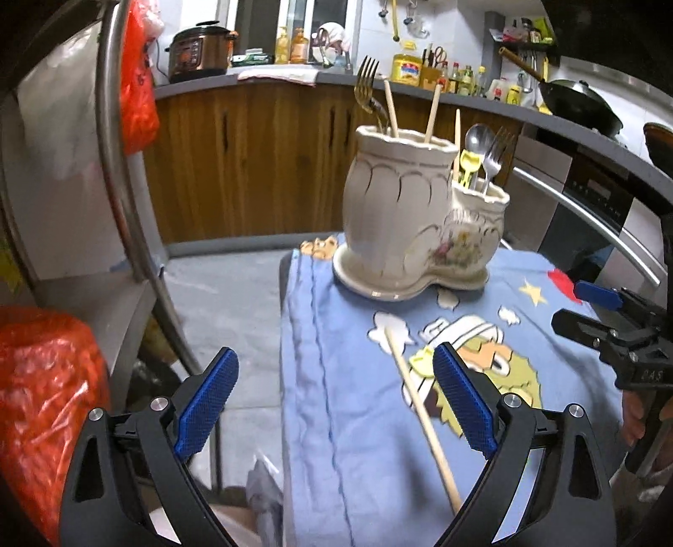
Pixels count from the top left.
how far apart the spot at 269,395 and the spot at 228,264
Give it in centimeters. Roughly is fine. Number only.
65

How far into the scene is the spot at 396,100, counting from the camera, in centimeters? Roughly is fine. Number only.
83

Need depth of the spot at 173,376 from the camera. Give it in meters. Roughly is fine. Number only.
0.47

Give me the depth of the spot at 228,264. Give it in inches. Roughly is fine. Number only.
43

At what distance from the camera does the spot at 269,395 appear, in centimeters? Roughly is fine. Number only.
66

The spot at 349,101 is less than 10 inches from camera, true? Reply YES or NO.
NO.

